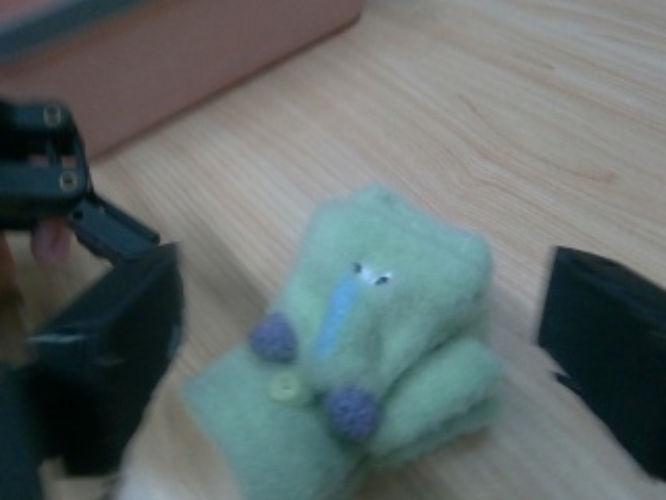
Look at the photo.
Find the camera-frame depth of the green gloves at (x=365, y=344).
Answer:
Roughly 13.9 cm from the viewpoint.
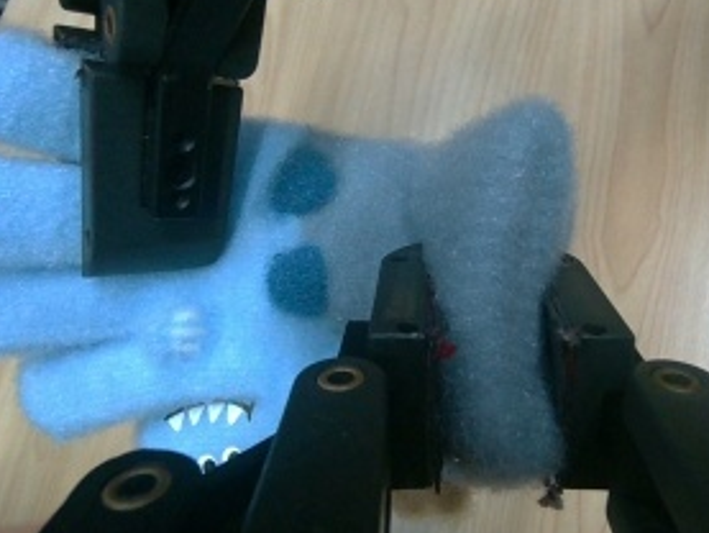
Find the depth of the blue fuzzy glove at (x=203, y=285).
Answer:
Roughly 12.2 cm from the viewpoint.
